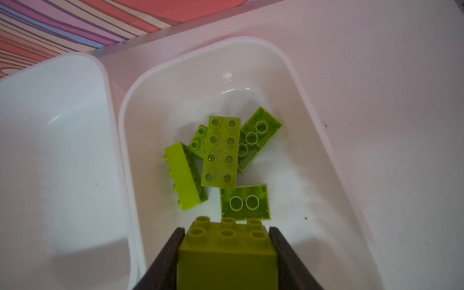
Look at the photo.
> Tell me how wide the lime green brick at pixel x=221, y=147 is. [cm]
3.1 centimetres.
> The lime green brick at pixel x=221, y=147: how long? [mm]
62 millimetres.
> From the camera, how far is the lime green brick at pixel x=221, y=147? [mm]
152 millimetres.
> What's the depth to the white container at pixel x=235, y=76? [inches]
7.4 inches.
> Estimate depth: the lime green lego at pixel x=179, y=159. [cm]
16.7 centimetres.
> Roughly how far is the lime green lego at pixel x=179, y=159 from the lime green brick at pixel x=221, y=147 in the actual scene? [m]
0.047 metres.
